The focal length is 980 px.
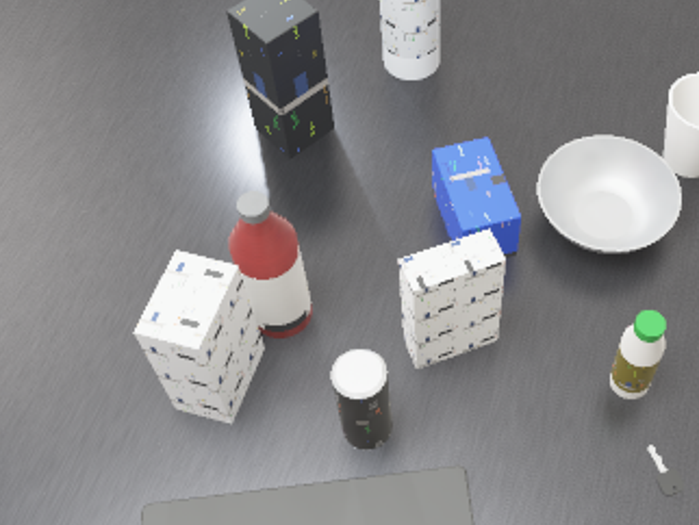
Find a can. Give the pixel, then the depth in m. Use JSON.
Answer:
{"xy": [363, 398], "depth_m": 0.927}

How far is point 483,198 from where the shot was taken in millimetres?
1105

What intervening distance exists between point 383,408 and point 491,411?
144 millimetres

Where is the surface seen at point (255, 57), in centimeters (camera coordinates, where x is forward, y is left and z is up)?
(114.0, 10.4, 23.2)

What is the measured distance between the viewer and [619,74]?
1.296m

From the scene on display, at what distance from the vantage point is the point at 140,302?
3.803 ft

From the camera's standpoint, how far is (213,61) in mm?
1358

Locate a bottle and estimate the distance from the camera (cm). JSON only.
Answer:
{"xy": [639, 354], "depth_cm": 96.3}

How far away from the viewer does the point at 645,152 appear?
3.814ft

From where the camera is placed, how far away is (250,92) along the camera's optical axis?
4.000ft

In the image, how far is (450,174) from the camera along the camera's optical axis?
1126 millimetres

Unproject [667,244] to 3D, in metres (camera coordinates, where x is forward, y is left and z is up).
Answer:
(1.145, -0.381, 0.022)

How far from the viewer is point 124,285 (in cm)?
117.4

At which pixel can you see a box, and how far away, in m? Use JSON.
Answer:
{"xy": [474, 194], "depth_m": 1.109}
